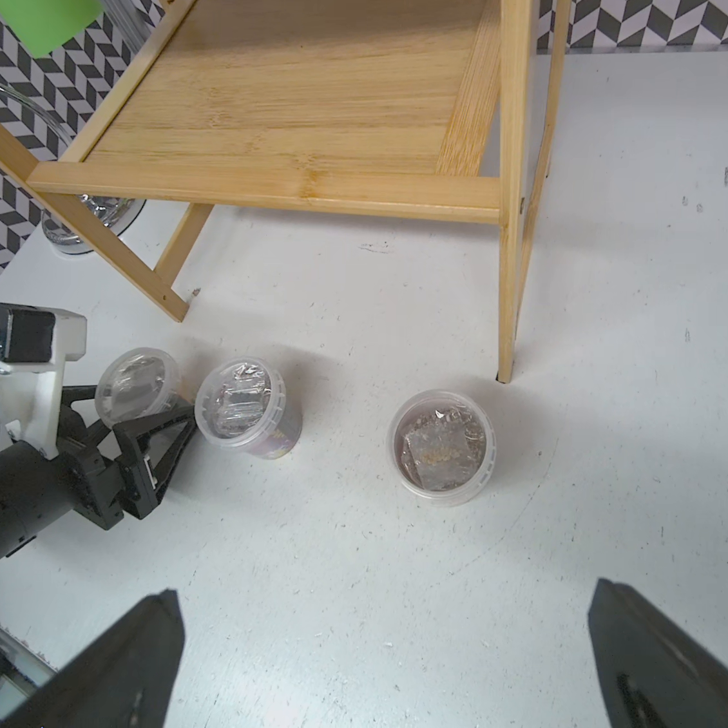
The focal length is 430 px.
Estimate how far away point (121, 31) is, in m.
0.73
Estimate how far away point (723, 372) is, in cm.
30.8
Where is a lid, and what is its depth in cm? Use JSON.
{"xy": [138, 383], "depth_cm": 34.7}
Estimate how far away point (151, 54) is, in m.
0.34
